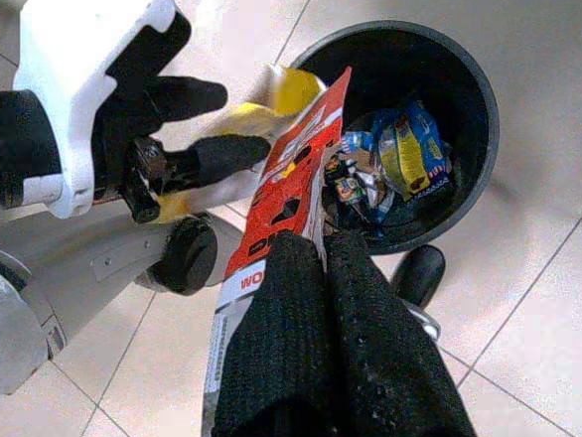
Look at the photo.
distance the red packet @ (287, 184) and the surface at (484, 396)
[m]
0.655
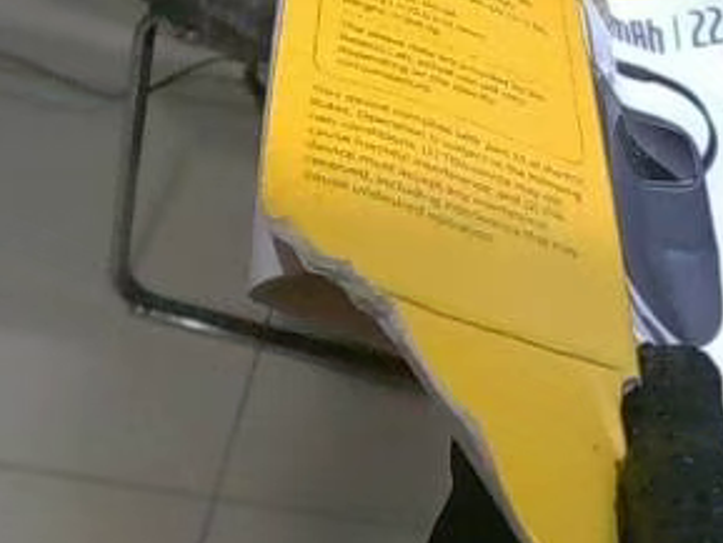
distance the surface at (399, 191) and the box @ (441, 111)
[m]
0.015
